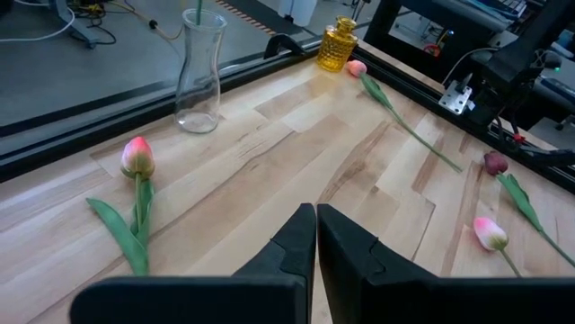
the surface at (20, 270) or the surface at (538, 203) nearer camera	The surface at (20, 270).
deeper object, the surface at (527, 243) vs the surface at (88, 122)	The surface at (527, 243).
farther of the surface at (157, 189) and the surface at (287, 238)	The surface at (157, 189).
